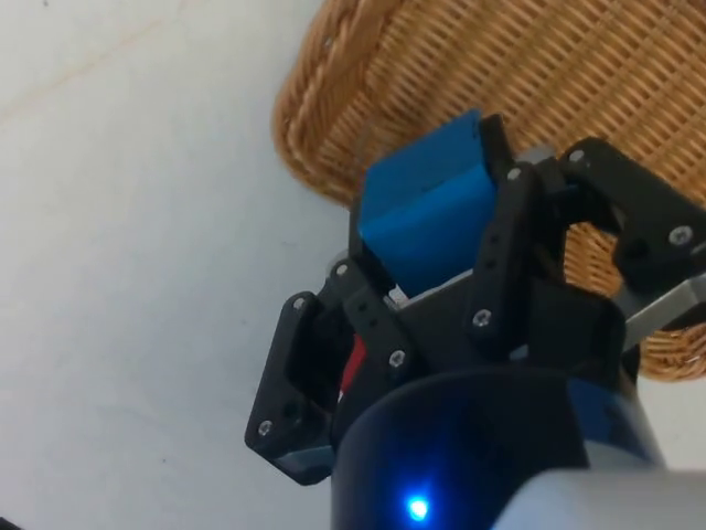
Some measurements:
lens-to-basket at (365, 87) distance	33.8 centimetres
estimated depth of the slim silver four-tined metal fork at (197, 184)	can't see any slim silver four-tined metal fork
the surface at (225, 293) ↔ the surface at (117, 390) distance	12.8 centimetres
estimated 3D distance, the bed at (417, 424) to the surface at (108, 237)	bed not visible
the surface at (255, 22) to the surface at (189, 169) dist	9.3 centimetres
